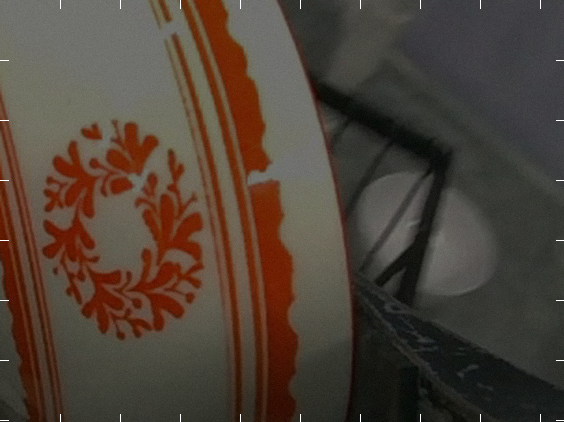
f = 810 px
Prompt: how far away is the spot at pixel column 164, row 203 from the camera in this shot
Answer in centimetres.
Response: About 9.6 centimetres.

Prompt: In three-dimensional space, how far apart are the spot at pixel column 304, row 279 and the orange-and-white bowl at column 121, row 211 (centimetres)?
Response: About 2.3 centimetres.

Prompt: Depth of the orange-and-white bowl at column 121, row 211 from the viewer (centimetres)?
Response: About 9.7 centimetres.

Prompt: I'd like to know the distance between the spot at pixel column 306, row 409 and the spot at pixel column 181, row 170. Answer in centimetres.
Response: About 3.2 centimetres.

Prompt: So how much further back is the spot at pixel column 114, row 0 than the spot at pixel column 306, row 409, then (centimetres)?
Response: About 2.0 centimetres.

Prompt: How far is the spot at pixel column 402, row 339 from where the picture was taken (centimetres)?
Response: About 9.5 centimetres.

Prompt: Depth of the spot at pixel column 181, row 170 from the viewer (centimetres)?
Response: About 9.5 centimetres.

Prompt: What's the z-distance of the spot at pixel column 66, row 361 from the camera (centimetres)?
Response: About 10.3 centimetres.

